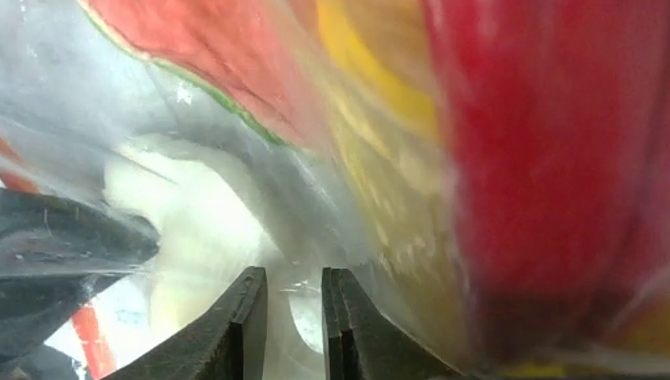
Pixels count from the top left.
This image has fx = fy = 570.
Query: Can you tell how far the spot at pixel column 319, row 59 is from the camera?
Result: ~12.8 centimeters
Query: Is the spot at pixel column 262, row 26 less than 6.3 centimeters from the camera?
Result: No
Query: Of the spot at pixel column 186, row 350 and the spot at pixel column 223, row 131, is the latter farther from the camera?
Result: Yes
